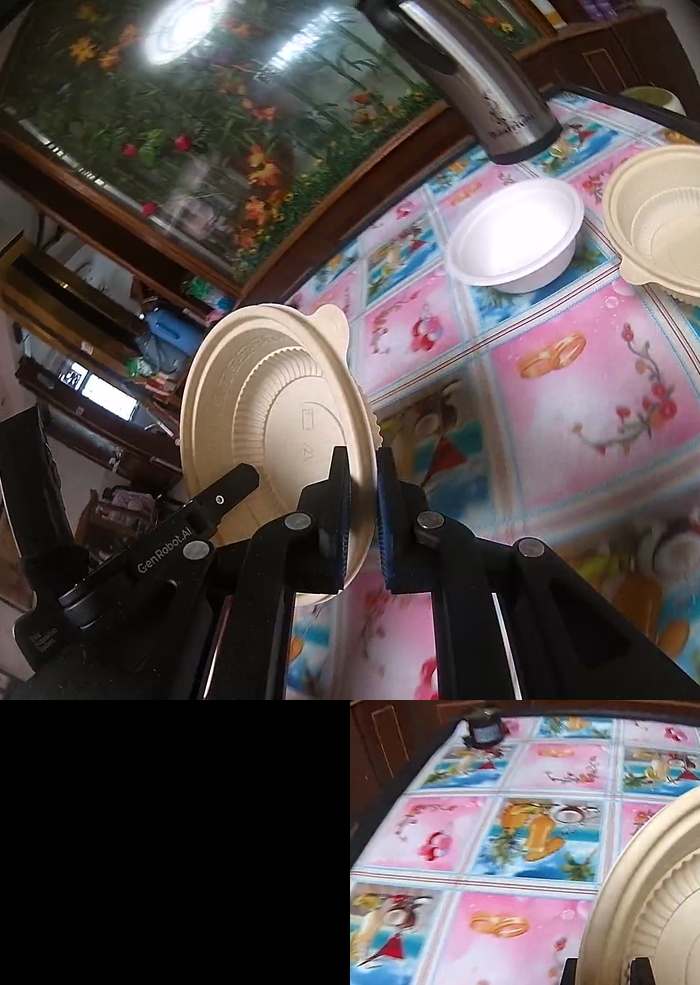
depth from camera for the small dark jar near (x=485, y=727) Answer: 20.3 inches
depth check: the point at (x=417, y=704) vs the point at (x=559, y=903), which is farther Answer: The point at (x=417, y=704)
Depth estimate for the point at (x=537, y=982), please. Answer: 9.5 inches
Compute the depth of the point at (x=487, y=899) in camera coordinates. Answer: 12.1 inches
What's the depth to the point at (x=664, y=785)? Answer: 15.9 inches
Depth to the point at (x=643, y=773), please. Answer: 17.0 inches
Is the point at (x=572, y=719) at less than 55 inches from the camera? (Y/N) Answer: Y
